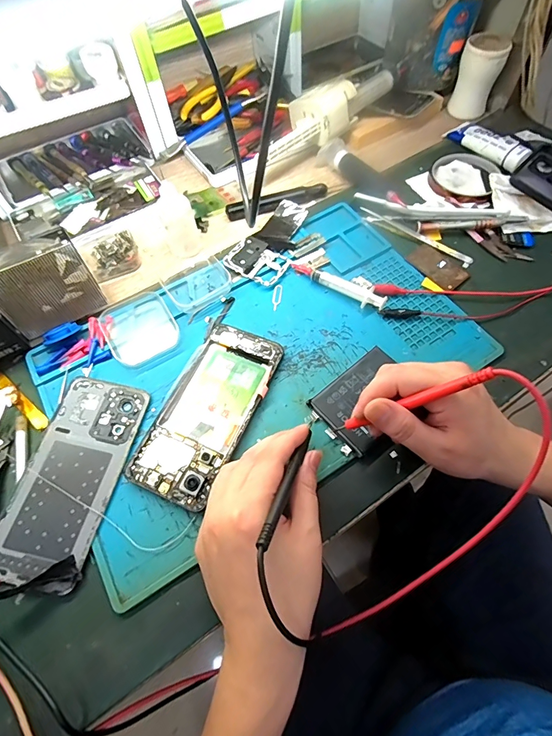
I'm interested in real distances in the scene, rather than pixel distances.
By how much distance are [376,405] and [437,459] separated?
0.058 m

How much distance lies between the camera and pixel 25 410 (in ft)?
1.148

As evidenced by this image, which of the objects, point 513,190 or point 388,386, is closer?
point 388,386

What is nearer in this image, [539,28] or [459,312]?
[459,312]

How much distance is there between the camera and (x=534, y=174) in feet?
1.429

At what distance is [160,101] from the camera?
0.462 metres

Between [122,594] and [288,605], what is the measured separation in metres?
0.128

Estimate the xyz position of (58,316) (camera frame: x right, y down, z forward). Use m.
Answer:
(-0.210, -0.050, 0.378)

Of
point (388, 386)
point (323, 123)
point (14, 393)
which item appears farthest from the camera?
point (323, 123)

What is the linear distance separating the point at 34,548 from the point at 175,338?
0.652 ft

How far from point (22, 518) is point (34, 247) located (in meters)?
0.216

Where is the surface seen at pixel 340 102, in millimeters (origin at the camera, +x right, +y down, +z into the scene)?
(78, -319, 456)

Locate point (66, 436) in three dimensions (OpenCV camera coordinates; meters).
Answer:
(-0.173, 0.056, 0.327)

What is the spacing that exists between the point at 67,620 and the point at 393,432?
0.258 metres

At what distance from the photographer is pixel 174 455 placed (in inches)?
12.49

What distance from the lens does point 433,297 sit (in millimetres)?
385

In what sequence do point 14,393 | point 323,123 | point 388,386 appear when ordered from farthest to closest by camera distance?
point 323,123
point 14,393
point 388,386

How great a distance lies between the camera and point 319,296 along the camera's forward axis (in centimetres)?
39.4

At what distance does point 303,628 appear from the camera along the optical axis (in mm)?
227

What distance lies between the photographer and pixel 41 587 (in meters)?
0.276

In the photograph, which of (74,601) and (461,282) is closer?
(74,601)

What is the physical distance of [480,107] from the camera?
0.524 m
